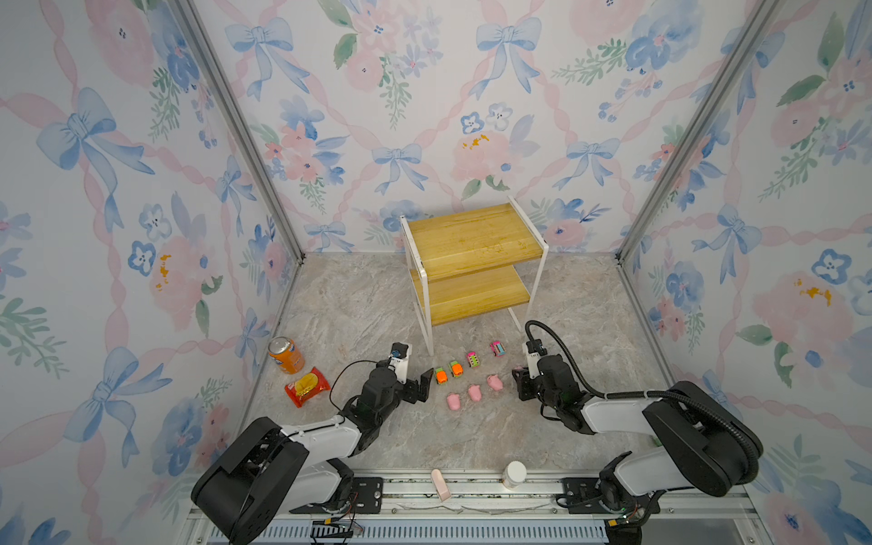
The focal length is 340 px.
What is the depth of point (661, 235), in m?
1.06
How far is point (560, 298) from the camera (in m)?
1.11
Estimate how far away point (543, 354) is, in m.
0.81
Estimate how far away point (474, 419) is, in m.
0.87
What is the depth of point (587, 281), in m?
1.15
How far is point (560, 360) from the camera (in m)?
0.74
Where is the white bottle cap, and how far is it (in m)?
(515, 473), 0.716 m
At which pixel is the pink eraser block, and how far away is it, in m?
(436, 472), 0.757 m
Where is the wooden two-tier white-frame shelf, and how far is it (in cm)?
(462, 265), 74.8 cm
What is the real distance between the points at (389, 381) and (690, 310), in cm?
83.6
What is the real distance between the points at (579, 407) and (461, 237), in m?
0.44
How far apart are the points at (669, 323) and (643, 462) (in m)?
0.60
